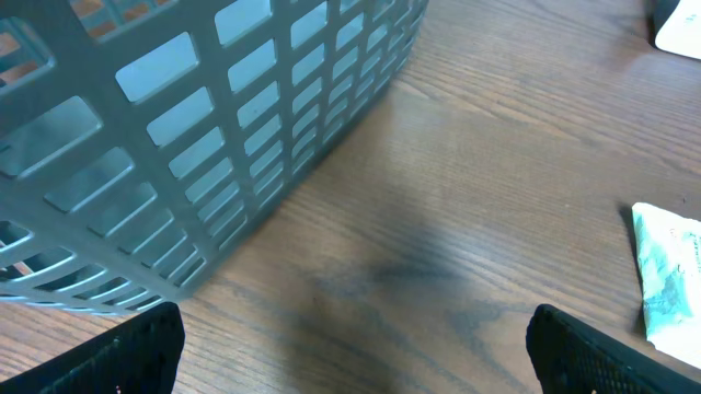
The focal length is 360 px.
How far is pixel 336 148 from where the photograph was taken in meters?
0.320

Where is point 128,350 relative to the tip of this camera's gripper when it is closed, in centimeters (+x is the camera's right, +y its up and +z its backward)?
(-4.7, 0.1, 2.0)

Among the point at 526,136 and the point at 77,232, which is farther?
the point at 526,136

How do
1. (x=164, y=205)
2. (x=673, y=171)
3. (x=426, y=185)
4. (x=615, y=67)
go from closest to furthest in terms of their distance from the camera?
(x=164, y=205)
(x=426, y=185)
(x=673, y=171)
(x=615, y=67)

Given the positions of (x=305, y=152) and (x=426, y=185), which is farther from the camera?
(x=426, y=185)

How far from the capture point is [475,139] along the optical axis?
0.340 meters

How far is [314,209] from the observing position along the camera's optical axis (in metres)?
0.289

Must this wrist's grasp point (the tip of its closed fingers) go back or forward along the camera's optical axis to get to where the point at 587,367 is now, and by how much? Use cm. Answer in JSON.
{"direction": "back", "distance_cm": 2.4}

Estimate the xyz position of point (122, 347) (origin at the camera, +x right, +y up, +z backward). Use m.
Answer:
(-0.048, -0.031, -0.073)

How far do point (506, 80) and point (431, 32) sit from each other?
4.18 inches

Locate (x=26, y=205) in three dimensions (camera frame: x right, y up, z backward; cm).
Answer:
(-9.1, -0.2, -9.8)

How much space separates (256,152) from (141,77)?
220mm

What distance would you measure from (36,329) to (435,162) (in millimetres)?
319

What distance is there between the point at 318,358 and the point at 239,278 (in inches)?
3.12

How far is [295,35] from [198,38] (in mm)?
61

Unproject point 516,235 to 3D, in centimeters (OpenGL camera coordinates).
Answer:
(13.4, -3.1, -29.2)

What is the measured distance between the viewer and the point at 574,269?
281 millimetres

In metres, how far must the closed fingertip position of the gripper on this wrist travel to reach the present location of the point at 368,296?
0.168

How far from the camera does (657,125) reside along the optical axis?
1.214 feet

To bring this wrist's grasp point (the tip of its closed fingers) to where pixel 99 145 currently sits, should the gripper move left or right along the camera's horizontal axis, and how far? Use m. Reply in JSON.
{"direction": "left", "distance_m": 0.075}

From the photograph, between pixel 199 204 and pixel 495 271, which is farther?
pixel 495 271

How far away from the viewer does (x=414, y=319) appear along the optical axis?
0.829 ft

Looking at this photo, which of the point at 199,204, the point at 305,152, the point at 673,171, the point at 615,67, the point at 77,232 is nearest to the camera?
the point at 77,232

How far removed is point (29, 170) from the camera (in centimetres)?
9.3

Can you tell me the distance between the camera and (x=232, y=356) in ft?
0.759

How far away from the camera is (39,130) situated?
28.2cm

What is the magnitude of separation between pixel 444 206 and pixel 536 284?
92mm
